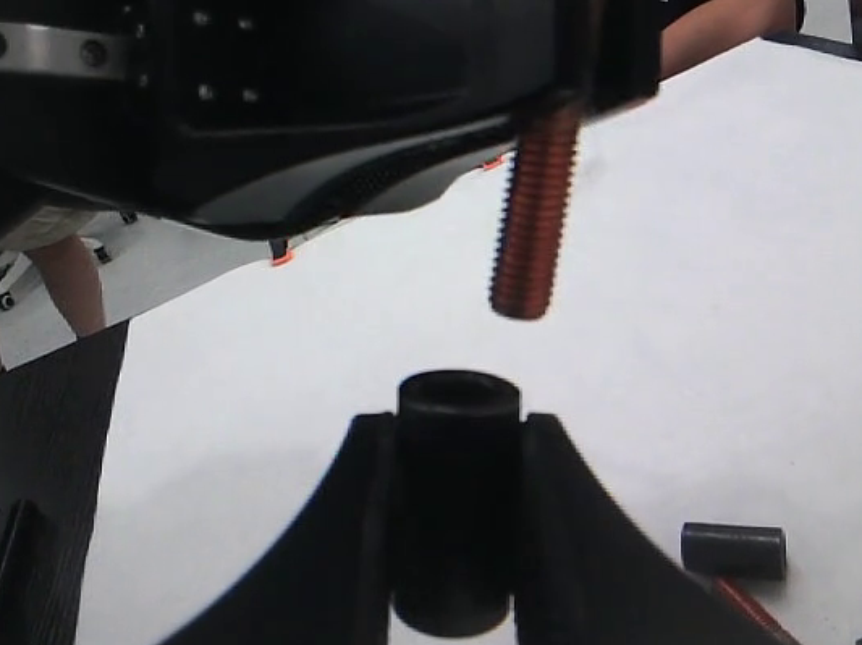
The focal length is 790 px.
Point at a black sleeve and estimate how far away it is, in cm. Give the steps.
Location: (456, 500)
Endpoints: (445, 638), (463, 370)
Size in the image = √((463 − 445)² + (638 − 370)²) = 269 px
Actual size ≈ 3.6 cm
Depth = focal length × actual size ÷ size in the image = 790 × 3.6 ÷ 269 = 10.6 cm
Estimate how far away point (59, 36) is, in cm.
10.7
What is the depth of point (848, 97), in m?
0.582
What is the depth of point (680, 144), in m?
0.606
